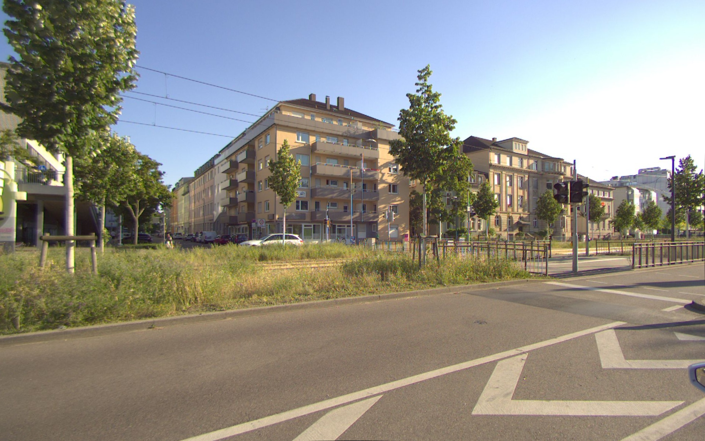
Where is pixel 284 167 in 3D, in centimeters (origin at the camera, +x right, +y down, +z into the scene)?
(-427, -323, 2190)

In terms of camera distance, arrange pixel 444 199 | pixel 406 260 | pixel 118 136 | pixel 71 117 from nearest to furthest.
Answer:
pixel 71 117 → pixel 406 260 → pixel 118 136 → pixel 444 199

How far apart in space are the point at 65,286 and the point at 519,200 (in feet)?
246

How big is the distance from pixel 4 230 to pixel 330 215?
1171 inches

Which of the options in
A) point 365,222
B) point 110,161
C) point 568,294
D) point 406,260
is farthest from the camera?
point 365,222

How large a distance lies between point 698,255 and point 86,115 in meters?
25.9

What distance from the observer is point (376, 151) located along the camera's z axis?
49.7 m

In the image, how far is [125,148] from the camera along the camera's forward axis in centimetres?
1731

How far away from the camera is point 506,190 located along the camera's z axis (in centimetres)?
6818

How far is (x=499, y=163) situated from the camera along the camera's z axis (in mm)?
66202

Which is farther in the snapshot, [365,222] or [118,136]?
[365,222]

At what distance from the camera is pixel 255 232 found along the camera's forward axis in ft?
140

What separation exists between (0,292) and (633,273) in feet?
52.0

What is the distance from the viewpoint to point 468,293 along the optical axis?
8020 millimetres

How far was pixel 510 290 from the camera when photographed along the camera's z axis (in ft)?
27.7

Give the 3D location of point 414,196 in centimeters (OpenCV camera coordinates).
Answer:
(880, -388, 5419)

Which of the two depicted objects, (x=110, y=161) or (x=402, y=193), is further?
(x=402, y=193)

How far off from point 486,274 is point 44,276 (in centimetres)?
998

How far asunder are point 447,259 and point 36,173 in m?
43.2

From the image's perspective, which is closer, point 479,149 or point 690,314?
point 690,314

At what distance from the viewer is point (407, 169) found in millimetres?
11208

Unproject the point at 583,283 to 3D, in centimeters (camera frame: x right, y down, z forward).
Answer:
(610, 155, 967)

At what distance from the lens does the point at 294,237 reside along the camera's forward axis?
2678 cm
